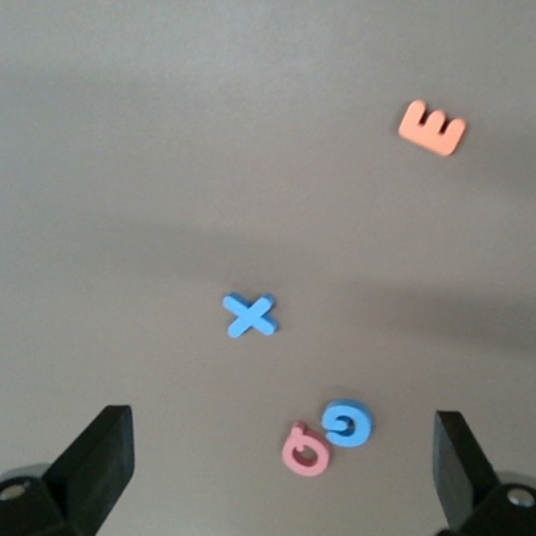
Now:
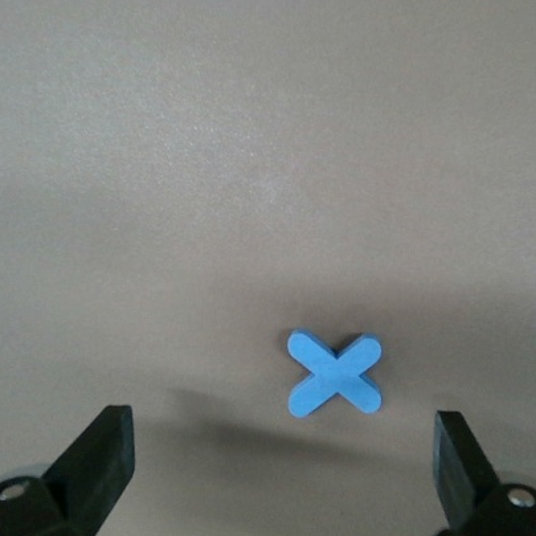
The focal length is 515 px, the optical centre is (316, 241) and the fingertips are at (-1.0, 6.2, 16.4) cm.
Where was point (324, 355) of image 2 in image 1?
[242, 307]
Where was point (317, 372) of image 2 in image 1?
[239, 315]
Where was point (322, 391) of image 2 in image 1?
[243, 325]
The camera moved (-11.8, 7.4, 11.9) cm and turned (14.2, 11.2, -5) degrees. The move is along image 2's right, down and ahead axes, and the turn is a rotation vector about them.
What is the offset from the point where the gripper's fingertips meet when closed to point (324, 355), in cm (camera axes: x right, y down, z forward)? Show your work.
Match in image 1: (242, 307)
Lens distortion: small
Without the rotation = (242, 307) rotated by (-14.2, -11.2, 5) degrees = (113, 439)
Shift in x = 113 - 324 = -211 px
Pixels from centre = 113 - 316 = -203 px
Depth = (focal length * move right - pixels from centre * move ahead) / shift = (515 * (-11.8) - (-203) * 11.9) / (-211) = (-6077 - (-2415.7)) / (-211) = -3661.3 / (-211) = 17.4 cm
Right of the camera = (x - centre x) * depth / focal length = (324 - 316) * 17.4 / 515 = 0.3 cm
Down from the camera = (y - centre y) * depth / focal length = (355 - 241) * 17.4 / 515 = 3.9 cm
From the fingertips = (right, down, depth) - fingertips = (0.3, 3.9, 17.4) - (-1.0, 6.2, 16.4) = (1.3, -2.3, 1.0) cm
Between the fingers? no
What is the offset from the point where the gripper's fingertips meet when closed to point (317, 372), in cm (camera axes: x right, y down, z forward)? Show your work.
Match in image 1: (239, 315)
Lens distortion: small
Without the rotation = (239, 315) rotated by (-14.2, -11.2, 5) degrees = (108, 448)
Shift in x = 108 - 317 = -209 px
Pixels from centre = 108 - 316 = -208 px
Depth = (focal length * move right - pixels from centre * move ahead) / shift = (515 * (-11.8) - (-208) * 11.9) / (-209) = (-6077 - (-2475.2)) / (-209) = -3601.8 / (-209) = 17.2 cm
Right of the camera = (x - centre x) * depth / focal length = (317 - 316) * 17.2 / 515 = 0.0 cm
Down from the camera = (y - centre y) * depth / focal length = (372 - 241) * 17.2 / 515 = 4.4 cm
From the fingertips = (right, down, depth) - fingertips = (0.0, 4.4, 17.2) - (-1.0, 6.2, 16.4) = (1.0, -1.8, 0.8) cm
Between the fingers? maybe
